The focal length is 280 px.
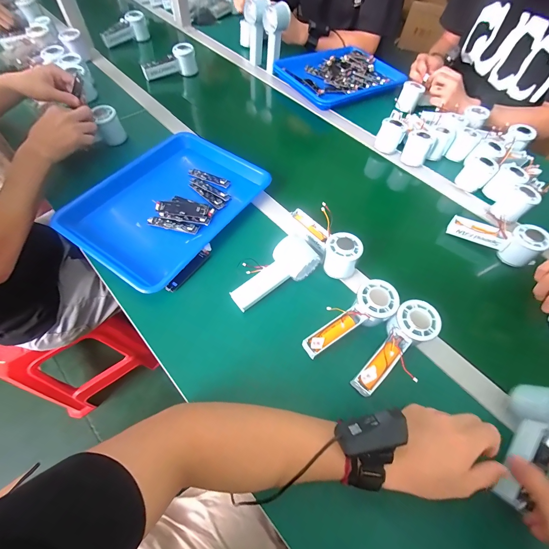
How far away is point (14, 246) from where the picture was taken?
0.447 m

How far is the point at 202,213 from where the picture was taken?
19.96 inches

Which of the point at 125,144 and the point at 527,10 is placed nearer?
the point at 125,144

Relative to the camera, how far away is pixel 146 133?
0.674 m

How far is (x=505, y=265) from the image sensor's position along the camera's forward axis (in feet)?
1.749

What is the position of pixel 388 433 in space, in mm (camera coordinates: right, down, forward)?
(116, 161, 280)

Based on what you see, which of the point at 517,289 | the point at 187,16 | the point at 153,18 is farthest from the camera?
the point at 153,18

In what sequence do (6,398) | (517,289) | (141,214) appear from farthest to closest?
(6,398), (141,214), (517,289)

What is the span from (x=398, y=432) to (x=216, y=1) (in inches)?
58.95

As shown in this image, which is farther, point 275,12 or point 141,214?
point 275,12

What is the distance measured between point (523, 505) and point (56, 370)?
1402mm

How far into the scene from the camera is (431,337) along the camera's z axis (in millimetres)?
370

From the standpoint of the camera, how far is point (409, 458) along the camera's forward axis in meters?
0.294

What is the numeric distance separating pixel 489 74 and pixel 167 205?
3.351 ft

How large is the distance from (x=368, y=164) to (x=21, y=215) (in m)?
0.755

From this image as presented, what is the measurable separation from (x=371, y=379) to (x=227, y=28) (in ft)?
4.554

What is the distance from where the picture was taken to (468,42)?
85.2 cm

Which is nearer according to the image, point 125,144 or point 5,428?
point 125,144

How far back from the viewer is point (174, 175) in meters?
0.641

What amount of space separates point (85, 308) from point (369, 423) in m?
0.672

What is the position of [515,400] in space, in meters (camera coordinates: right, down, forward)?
(0.319, 0.167, 0.364)

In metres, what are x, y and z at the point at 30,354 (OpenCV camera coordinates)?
(-0.621, 0.204, 0.699)

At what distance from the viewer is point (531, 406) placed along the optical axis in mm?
348
